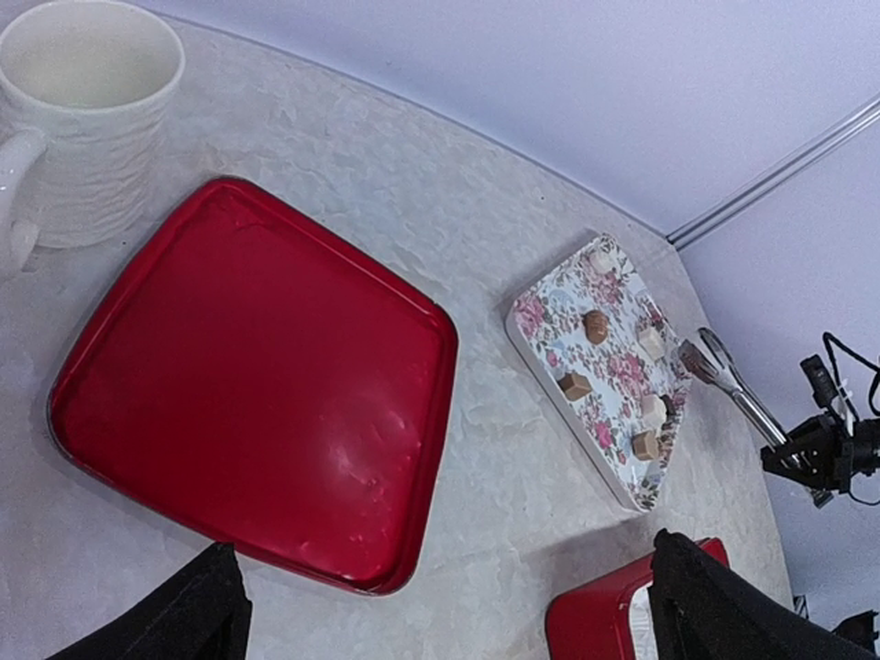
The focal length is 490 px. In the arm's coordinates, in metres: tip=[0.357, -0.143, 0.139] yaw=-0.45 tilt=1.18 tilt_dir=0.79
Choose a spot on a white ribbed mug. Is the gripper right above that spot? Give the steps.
White ribbed mug: pixel (90, 68)
Where the gripper would land: (258, 590)
Offset right in the image ≈ -0.166 m
Offset up in the image ≈ 0.202 m
Image right, in the arm's axes = (cos(yaw), sin(yaw)) = (cos(-0.45), sin(-0.45)) = (0.900, -0.435)
Image up, in the arm's axes = (-sin(yaw), cos(yaw)) = (0.435, 0.900)
Move = offset right × image right + offset up × image up = -0.166 × (0.900, -0.435) + 0.202 × (0.435, 0.900) = (-0.062, 0.254) m
New position = tip + move = (0.357, -0.143) + (-0.062, 0.254) = (0.295, 0.111) m
Length of the move = √((-0.062)² + 0.254²) = 0.261 m
Lined up (within 0.02 m)? 0.261 ≥ 0.02, so no
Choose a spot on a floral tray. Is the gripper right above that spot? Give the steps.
Floral tray: pixel (545, 326)
Where the gripper would land: (258, 590)
Offset right in the image ≈ 0.207 m
Offset up in the image ≈ 0.223 m
Image right, in the arm's axes = (cos(yaw), sin(yaw)) = (cos(-0.45), sin(-0.45)) = (0.900, -0.435)
Image up, in the arm's axes = (-sin(yaw), cos(yaw)) = (0.435, 0.900)
Move = offset right × image right + offset up × image up = 0.207 × (0.900, -0.435) + 0.223 × (0.435, 0.900) = (0.283, 0.111) m
New position = tip + move = (0.357, -0.143) + (0.283, 0.111) = (0.640, -0.032) m
Length of the move = √(0.283² + 0.111²) = 0.304 m
Lined up (within 0.02 m)? 0.304 ≥ 0.02, so no
